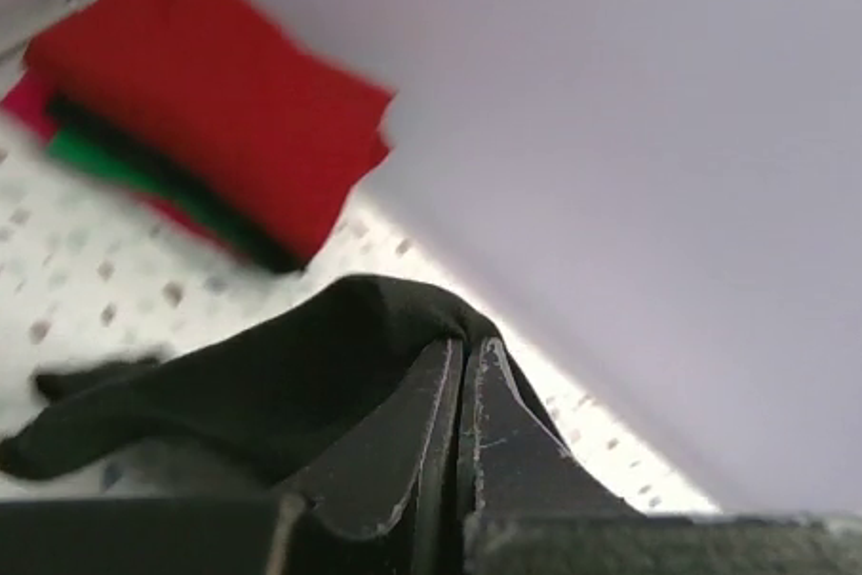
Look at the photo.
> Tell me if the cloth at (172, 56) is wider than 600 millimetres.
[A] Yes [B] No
[B]
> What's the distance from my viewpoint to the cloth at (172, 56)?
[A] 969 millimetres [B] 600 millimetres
[B]
